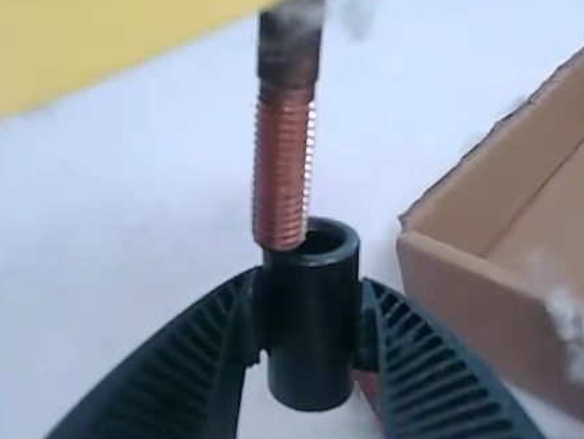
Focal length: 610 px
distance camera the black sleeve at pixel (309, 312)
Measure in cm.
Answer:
It's 11.5 cm away.
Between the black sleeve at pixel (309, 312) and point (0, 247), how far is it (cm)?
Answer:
Looks like 20.1 cm.
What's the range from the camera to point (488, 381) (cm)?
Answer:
Point (488, 381) sits about 9.3 cm away.
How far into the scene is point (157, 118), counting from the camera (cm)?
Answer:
33.2 cm, roughly.
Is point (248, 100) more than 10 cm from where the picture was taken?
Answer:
Yes
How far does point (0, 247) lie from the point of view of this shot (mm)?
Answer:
Its depth is about 270 mm.
